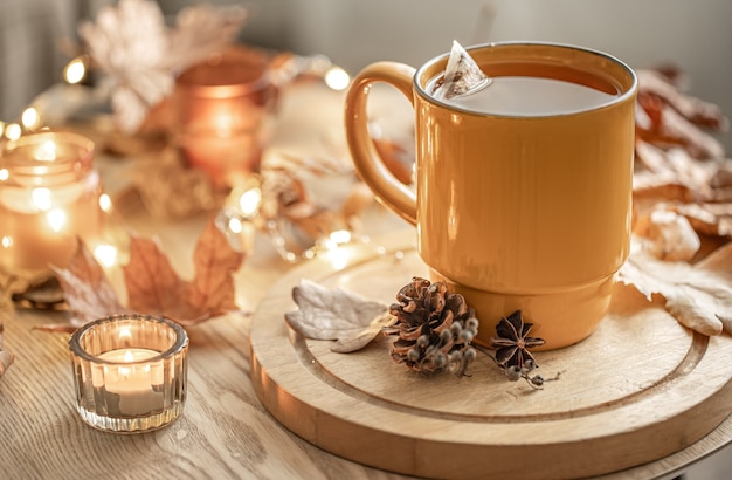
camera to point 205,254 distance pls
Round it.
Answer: 28 inches
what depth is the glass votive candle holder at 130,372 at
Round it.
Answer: 25 inches
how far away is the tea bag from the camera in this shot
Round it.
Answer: 25 inches
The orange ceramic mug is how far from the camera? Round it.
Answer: 24 inches
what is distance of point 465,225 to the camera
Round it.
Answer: 25 inches
